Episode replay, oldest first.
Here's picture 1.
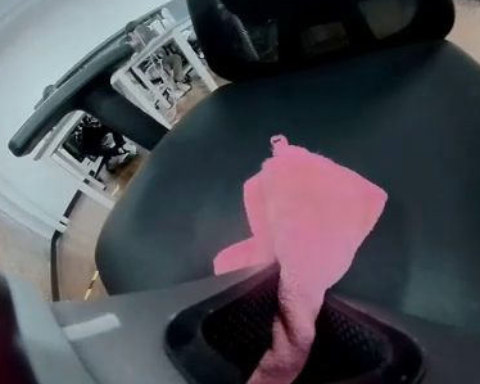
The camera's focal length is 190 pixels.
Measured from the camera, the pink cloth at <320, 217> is 10.3 cm away.
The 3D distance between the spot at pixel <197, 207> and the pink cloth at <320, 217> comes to 12.6 cm.
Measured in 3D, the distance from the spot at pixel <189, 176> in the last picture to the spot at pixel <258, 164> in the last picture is 9.4 cm.
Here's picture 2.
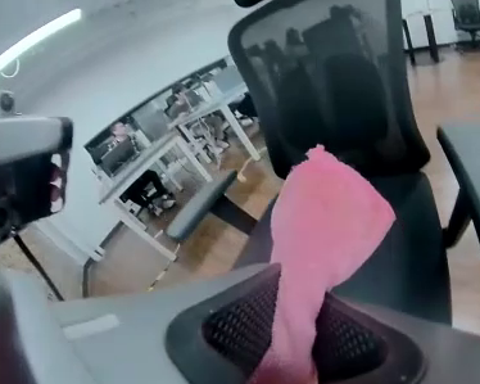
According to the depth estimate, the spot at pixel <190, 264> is 149.2 cm from the camera.
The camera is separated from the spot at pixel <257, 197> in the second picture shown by 157.6 cm.
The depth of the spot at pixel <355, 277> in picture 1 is 10.1 cm.
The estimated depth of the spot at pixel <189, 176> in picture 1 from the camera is 23.4 cm.
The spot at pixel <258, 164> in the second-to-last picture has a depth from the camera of 17.9 cm.
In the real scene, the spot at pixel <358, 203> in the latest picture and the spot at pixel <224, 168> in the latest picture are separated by 237.3 cm, point to point.
